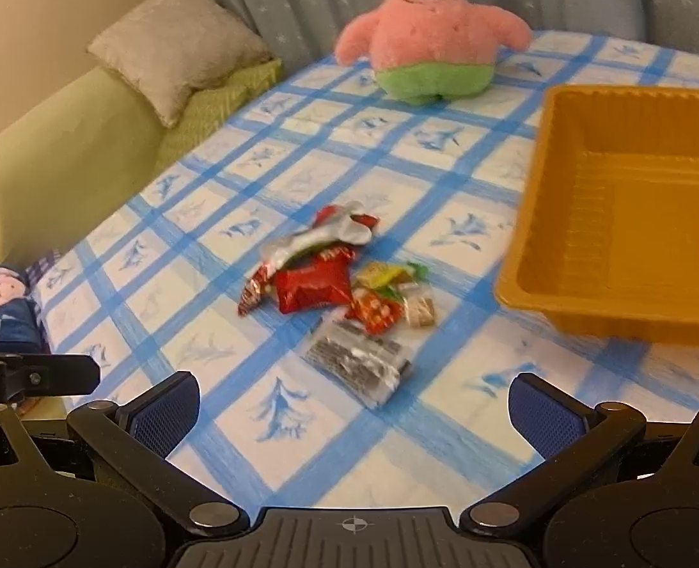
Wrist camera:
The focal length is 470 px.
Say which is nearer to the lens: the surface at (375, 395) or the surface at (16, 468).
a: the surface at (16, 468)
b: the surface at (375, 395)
a
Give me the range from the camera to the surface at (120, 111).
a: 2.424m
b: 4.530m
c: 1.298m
c
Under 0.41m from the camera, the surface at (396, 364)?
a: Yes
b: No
a
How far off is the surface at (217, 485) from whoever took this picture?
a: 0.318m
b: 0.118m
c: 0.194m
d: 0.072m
a
